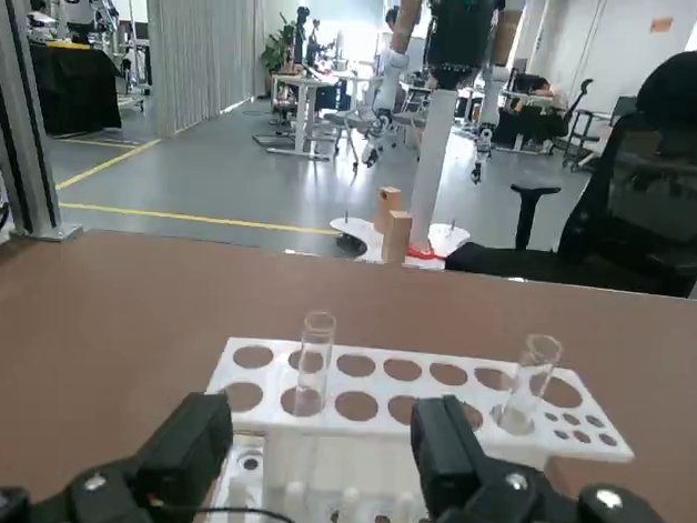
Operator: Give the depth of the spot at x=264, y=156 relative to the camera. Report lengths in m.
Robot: 4.22
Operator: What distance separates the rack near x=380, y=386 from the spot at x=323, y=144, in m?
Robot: 5.00
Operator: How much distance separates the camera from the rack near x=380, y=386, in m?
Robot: 0.24
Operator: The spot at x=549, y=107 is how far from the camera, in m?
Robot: 5.89
